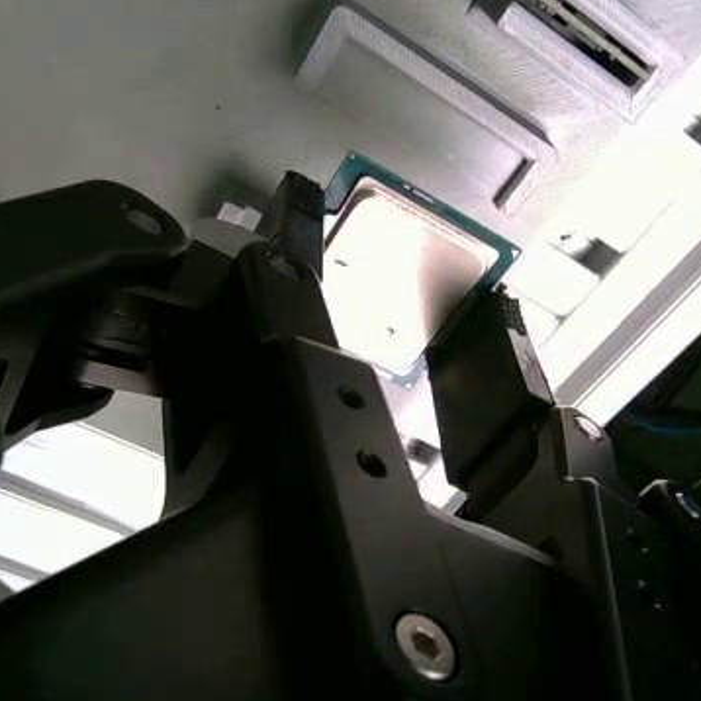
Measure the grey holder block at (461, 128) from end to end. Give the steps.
Actual size ≈ 5.7 cm
Edges: (316, 39), (541, 177)
Apparent size = √((541 - 316)² + (177 - 39)²) = 264 px
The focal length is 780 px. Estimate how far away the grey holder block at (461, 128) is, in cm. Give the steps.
Depth = focal length × actual size / apparent size = 780 × 5.7 / 264 = 16.8 cm
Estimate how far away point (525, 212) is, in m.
0.191
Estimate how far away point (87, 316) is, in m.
0.105
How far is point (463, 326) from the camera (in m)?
0.159
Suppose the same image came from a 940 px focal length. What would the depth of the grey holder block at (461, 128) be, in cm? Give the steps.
Depth = focal length × actual size / apparent size = 940 × 5.7 / 264 = 20.3 cm
